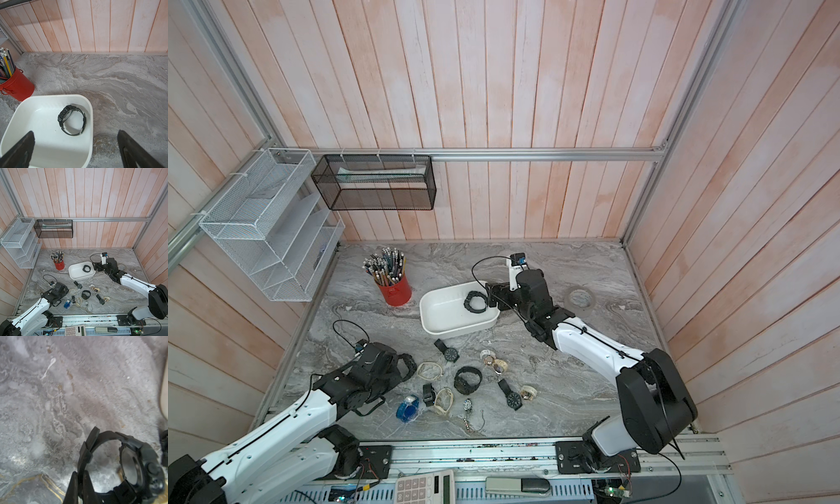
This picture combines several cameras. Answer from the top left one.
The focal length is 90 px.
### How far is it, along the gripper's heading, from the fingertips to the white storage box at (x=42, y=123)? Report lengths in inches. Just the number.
6.5

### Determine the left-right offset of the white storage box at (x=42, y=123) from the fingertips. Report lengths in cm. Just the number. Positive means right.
-11.8

